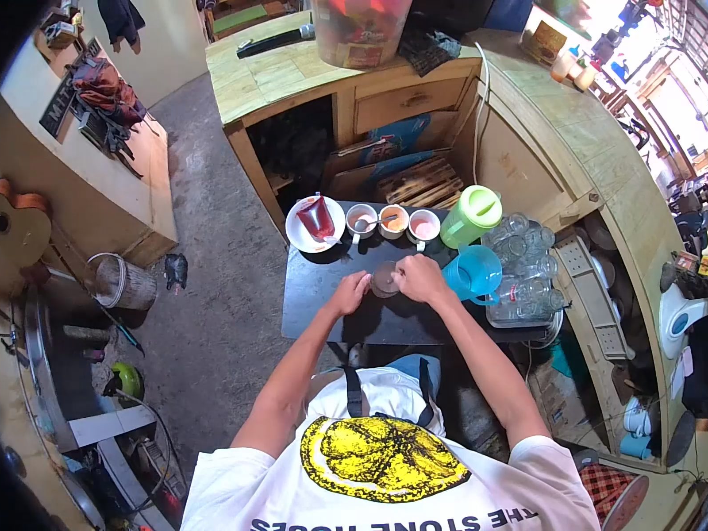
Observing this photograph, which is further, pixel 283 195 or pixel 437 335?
pixel 283 195

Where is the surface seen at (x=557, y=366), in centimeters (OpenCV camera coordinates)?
(113.6, 57.9, 114.1)

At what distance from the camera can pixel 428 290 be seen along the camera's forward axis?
18.59 inches

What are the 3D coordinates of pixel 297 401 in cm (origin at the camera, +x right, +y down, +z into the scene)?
(-9.4, 21.4, 38.7)

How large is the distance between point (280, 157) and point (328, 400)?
0.692 metres

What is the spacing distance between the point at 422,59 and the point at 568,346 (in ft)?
5.074

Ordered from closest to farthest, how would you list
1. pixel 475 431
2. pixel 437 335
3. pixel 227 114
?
pixel 227 114 → pixel 437 335 → pixel 475 431

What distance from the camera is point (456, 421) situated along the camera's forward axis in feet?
4.345

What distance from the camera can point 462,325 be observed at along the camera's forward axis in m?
0.426

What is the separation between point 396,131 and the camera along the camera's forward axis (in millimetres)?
840

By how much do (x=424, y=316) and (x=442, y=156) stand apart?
0.629 m

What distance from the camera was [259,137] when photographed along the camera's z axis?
25.86 inches

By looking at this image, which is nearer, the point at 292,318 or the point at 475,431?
the point at 292,318

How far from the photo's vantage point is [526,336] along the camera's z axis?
695 millimetres

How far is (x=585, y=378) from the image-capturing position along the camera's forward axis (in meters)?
1.070

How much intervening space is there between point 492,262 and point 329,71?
2.009 feet

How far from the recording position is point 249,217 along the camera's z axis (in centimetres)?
151.1

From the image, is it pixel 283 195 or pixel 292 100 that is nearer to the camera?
pixel 292 100

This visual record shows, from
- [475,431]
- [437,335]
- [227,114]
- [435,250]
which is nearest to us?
[227,114]

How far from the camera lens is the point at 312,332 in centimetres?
48.4

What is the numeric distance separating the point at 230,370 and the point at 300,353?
3.569ft

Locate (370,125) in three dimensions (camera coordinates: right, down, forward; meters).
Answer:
(0.040, -0.420, 0.742)

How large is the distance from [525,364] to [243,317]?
5.006 feet
